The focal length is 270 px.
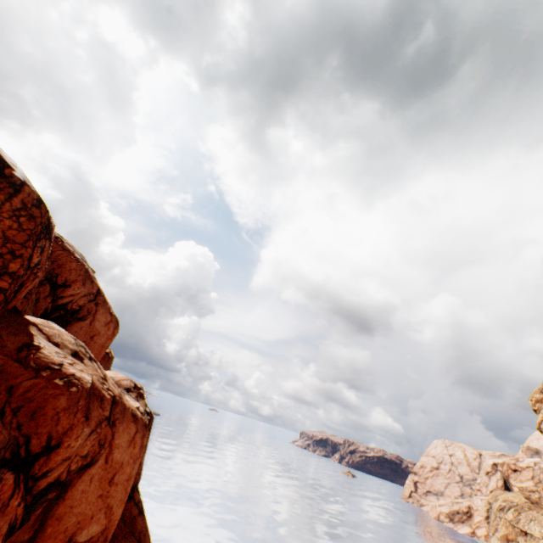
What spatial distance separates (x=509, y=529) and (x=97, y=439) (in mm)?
109754

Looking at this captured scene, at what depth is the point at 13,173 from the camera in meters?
11.5

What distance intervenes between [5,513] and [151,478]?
55160mm

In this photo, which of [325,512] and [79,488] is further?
[325,512]

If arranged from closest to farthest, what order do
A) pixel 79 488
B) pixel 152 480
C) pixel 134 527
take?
pixel 79 488 → pixel 134 527 → pixel 152 480

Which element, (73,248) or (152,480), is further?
(152,480)

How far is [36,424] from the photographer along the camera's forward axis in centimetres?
1077

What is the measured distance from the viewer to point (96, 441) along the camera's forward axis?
47.9ft

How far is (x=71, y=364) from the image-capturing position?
13695mm

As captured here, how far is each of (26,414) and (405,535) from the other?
8957cm

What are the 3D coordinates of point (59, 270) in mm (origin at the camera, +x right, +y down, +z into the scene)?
(-17774, -107, 22797)

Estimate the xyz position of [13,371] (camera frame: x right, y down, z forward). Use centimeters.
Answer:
(-1029, 397, 1081)

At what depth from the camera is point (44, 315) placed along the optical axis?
2188cm

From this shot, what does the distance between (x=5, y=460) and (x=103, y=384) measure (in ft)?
23.3

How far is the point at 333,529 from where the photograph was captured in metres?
54.3

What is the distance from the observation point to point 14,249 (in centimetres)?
1199

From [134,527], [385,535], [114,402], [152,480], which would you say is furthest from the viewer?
[385,535]

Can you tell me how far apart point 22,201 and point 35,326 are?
6.77 m

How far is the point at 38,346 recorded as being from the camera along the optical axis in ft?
40.8

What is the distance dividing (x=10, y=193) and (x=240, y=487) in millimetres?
75212

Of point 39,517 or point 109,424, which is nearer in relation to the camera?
point 39,517

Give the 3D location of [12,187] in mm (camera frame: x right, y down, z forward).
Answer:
(-11076, -3607, 11602)

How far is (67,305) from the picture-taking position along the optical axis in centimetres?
2394
